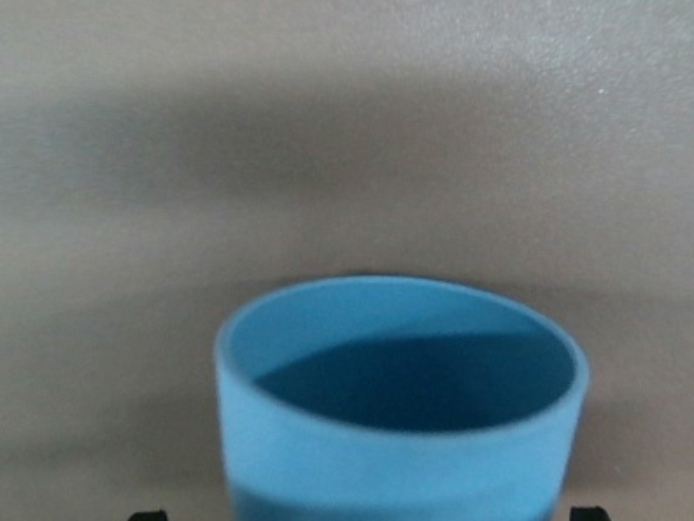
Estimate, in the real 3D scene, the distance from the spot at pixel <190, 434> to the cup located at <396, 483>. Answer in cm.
I'd say 9 cm.

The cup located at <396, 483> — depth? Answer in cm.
I'd estimate 11 cm.

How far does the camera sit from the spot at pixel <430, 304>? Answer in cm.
Estimated at 17 cm.

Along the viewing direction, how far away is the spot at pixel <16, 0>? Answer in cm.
Its depth is about 17 cm.

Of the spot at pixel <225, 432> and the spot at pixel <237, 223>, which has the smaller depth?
The nearer one is the spot at pixel <225, 432>.

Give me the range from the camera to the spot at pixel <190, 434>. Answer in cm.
The spot at pixel <190, 434> sits about 19 cm away.

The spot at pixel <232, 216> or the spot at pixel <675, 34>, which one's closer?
I'd say the spot at pixel <675, 34>.

